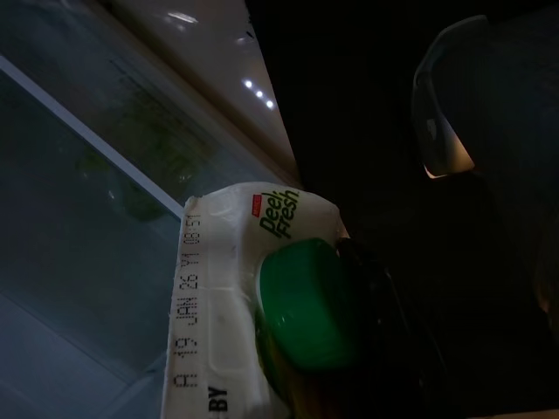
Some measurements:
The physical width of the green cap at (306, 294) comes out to 2.0cm.
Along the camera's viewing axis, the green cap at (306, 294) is 6.9cm out.
